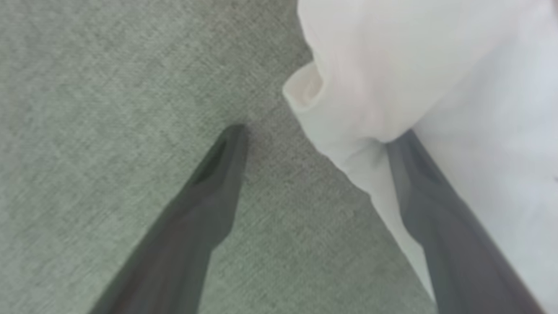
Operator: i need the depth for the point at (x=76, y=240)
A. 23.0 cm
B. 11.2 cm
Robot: B.
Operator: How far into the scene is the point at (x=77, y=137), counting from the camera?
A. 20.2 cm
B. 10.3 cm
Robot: B.
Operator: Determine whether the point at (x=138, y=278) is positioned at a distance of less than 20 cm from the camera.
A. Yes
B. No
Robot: A.
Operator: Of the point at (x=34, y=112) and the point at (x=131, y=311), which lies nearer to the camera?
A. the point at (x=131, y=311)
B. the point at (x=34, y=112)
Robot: A.
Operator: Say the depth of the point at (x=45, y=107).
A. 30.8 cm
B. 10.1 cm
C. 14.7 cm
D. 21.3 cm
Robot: B.
